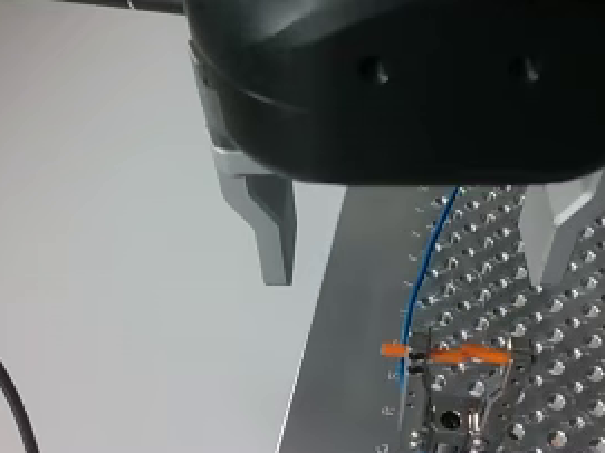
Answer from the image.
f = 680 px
Prompt: Need depth of the clip at (454, 355) from the camera. Use m. Round it.
Response: 0.17 m

Prompt: Who's closer to the camera, the point at (425, 338) or the point at (59, 141)?
Response: the point at (425, 338)

Prompt: How far back from the lens is the point at (228, 333) (m)? Round it.
Response: 0.38 m

Prompt: the depth at the point at (137, 70) (m)? Round it.
Response: 0.58 m

Prompt: Please verify whether the lens is less than 0.9 m from the point at (583, 244).
Response: yes

Prompt: How far back from the lens is the point at (304, 311) (m)? Round it.
Response: 0.39 m

Prompt: Depth to the point at (166, 425), please. Use m. Round it.
Response: 0.35 m

